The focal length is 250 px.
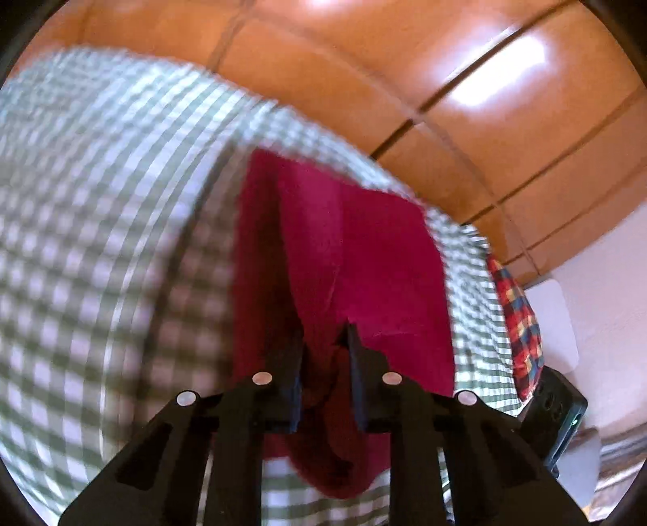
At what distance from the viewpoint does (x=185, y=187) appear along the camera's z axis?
173 millimetres

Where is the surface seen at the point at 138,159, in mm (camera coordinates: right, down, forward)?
(-178, -108, 174)

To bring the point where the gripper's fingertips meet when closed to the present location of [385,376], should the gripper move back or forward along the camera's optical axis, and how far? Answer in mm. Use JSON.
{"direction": "back", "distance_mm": 54}

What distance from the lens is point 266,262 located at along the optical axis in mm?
161

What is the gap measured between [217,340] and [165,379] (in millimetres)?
47

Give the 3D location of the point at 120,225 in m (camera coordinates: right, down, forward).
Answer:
(-0.158, -0.035, 0.145)

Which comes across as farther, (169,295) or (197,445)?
(169,295)

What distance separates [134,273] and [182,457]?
0.13 meters

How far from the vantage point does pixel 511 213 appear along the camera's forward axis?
0.60m

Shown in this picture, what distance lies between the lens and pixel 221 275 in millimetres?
181

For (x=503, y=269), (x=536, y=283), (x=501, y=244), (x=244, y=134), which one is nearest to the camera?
(x=244, y=134)

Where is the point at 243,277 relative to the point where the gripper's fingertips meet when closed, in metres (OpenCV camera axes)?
(-0.051, -0.031, 0.027)

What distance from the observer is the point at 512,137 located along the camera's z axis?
0.39 m

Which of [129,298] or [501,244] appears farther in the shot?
[501,244]

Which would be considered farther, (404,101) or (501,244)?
(501,244)

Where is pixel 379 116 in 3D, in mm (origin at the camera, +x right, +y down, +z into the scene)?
(109, -298, 408)

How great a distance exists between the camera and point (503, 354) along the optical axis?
0.47 meters

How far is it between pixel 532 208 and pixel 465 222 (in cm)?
25.9

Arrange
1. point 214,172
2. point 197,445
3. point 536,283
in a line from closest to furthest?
point 197,445 → point 214,172 → point 536,283

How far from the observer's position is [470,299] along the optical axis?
0.45 metres

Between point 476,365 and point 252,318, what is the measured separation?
393 millimetres

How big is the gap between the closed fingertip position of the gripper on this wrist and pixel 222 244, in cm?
11.6

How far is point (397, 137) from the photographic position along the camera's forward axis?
443 millimetres

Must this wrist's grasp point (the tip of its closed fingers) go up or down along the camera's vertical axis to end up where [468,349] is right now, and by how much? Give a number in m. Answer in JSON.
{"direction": "down", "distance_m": 0.099}

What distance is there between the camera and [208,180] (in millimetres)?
195

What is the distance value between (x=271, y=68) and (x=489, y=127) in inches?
18.02

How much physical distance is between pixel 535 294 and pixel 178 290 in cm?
140.8
